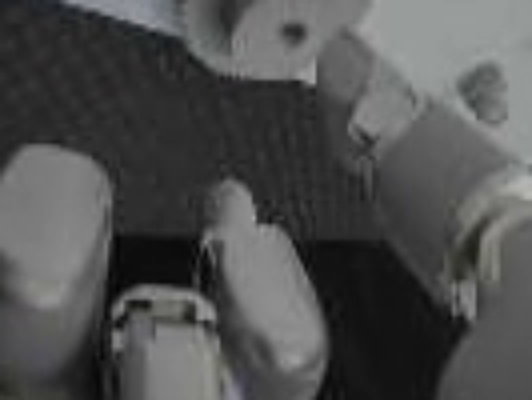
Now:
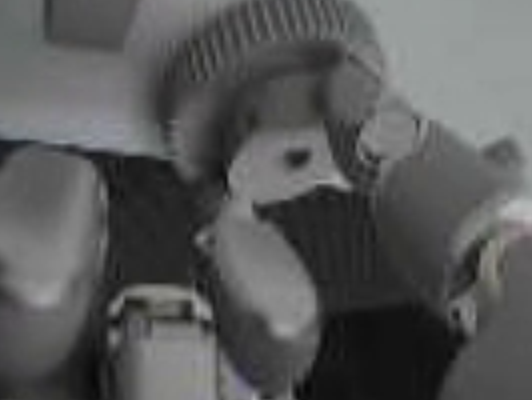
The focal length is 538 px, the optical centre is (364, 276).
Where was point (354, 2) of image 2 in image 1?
out of view
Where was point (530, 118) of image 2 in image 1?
[512, 43]
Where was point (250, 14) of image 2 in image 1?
out of view
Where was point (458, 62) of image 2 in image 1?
out of view
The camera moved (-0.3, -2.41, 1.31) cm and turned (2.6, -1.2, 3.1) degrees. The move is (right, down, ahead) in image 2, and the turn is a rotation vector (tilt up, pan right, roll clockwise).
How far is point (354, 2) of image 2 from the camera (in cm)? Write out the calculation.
Same point in image 1: out of view, so can't triangulate
Depth by eye ~ 12.6 cm
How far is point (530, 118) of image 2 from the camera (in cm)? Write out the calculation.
Same point in image 1: (512, 43)
Lens distortion: too large to triangulate
Depth by eye ~ 22.3 cm
